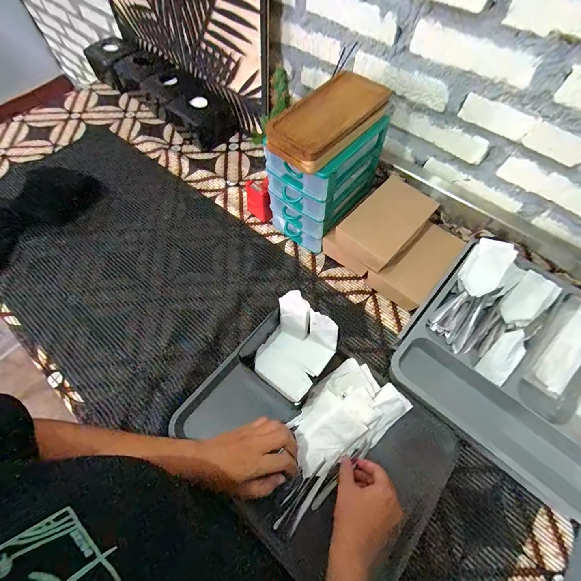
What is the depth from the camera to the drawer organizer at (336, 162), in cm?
56.4
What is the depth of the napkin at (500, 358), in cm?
49.6
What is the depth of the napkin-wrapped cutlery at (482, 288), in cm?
52.8
